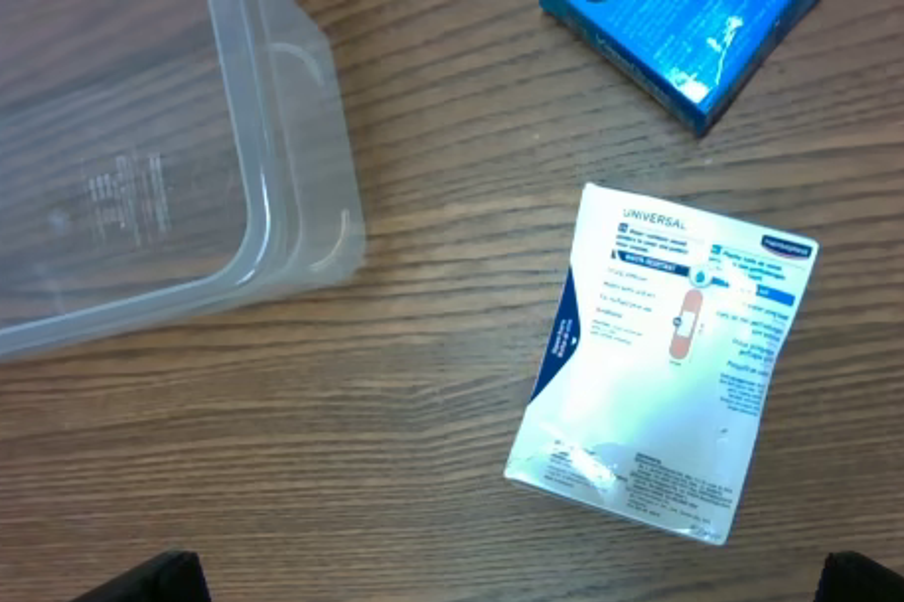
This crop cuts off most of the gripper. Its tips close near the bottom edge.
> whats the distance to the container located at <119, 188> from the gripper fingers
Measure in centimetres.
about 28.9 cm
> how far in front of the tool tip is the blue box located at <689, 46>, along the approach
Measure in centimetres.
about 17.0 cm
> What move in the plane perpendicular to the gripper's axis makes the tool tip face the blue box head-on? Measure in centimetres.
6.3 cm to the right, 7.6 cm up
